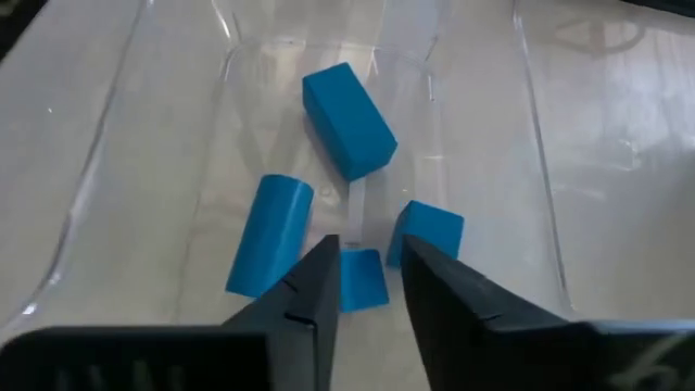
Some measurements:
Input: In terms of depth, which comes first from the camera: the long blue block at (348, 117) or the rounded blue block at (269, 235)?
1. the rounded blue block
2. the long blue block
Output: 1
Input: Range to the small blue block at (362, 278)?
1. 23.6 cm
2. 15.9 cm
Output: 2
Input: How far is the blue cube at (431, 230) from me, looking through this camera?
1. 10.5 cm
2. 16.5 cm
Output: 2
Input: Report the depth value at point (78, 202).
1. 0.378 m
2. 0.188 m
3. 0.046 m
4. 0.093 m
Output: 2
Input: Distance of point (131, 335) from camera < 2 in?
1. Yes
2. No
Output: 1
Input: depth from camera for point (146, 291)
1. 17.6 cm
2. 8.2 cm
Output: 1
